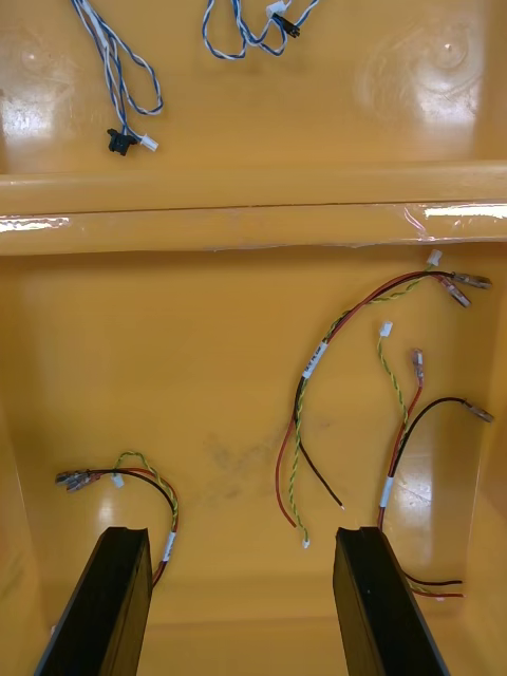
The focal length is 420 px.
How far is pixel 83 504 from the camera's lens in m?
0.27

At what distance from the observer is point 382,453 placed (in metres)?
0.27

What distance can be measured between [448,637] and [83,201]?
36.4 cm

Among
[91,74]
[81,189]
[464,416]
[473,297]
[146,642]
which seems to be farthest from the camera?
[146,642]

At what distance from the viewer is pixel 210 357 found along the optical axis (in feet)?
0.81

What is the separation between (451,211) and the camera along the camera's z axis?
166 mm

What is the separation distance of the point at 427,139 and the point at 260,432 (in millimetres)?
190

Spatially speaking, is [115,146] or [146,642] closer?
[115,146]

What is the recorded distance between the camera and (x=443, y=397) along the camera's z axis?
0.844 ft

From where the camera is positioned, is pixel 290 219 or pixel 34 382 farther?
pixel 34 382

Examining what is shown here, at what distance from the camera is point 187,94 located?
20.8 cm

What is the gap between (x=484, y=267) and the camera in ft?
0.77

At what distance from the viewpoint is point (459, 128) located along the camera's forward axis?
0.22m

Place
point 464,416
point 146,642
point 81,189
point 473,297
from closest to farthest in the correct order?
point 81,189
point 473,297
point 464,416
point 146,642

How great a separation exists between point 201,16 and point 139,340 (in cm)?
16.8

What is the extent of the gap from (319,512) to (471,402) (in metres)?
0.12

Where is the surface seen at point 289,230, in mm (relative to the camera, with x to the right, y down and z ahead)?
(18, -43, 166)

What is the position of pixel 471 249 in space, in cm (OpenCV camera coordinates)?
(12.8, -4.9, 23.3)

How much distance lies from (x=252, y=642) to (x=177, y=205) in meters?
0.30

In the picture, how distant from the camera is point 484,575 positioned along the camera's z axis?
0.28 m

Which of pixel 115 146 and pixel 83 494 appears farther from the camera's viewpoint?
pixel 83 494

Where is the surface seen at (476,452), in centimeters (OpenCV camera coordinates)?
(15.1, 7.5, 26.8)

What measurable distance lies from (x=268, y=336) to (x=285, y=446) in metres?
0.07
